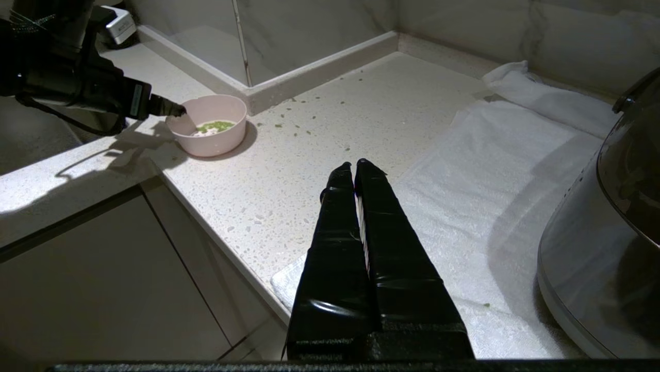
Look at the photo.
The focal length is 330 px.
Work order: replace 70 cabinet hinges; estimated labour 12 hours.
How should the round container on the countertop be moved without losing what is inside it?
It should be kept level and lifted gently so that its contents do not spill.
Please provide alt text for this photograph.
A black robotic gripper extends over a speckled kitchen counter with a pink bowl, white paper towels and a rounded appliance.
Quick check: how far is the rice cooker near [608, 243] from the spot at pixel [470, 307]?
131 mm
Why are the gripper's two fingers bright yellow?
They are not yellow; they are black.
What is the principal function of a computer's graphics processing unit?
Rendering images and graphics
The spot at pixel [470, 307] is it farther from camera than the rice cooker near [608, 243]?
Yes
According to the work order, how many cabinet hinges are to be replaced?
The work order calls for 70 cabinet hinges to be replaced.
